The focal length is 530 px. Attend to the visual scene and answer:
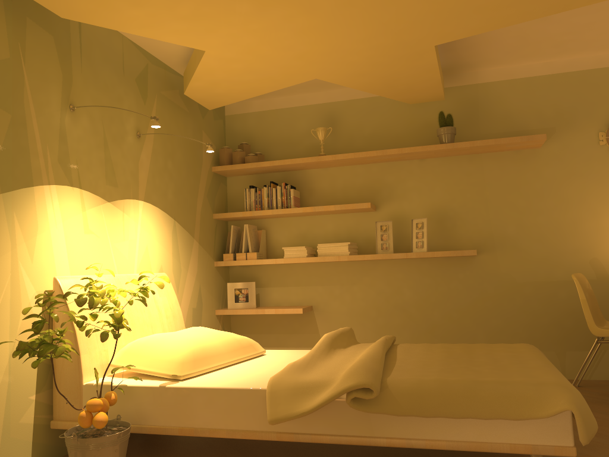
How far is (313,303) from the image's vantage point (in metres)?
4.45

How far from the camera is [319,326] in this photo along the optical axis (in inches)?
174

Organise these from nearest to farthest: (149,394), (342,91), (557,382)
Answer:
(557,382)
(149,394)
(342,91)

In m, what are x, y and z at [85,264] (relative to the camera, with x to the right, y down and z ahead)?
(-1.19, 0.20, 2.87)

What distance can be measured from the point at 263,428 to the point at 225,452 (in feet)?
1.62

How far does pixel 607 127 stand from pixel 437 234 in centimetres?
146

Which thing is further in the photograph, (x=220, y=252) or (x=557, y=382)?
(x=220, y=252)

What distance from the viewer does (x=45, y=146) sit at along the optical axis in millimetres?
2634

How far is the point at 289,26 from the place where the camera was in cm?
277

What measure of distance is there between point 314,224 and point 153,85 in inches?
66.8

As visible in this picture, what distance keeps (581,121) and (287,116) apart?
91.8 inches

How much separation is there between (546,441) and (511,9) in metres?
2.04

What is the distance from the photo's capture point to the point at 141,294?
315cm

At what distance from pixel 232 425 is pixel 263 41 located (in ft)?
6.59

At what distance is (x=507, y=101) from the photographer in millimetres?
4122

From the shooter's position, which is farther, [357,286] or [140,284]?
[357,286]

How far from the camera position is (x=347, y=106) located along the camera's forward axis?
448cm

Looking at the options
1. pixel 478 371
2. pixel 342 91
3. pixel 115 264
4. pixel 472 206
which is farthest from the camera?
pixel 342 91

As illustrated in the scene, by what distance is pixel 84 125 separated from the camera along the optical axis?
2.93 m

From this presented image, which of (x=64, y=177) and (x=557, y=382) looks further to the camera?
(x=64, y=177)

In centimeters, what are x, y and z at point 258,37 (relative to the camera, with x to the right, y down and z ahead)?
(-25, -104, 289)

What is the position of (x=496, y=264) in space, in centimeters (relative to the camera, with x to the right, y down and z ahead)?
(148, 28, 407)

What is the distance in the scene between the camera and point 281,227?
4.57 metres
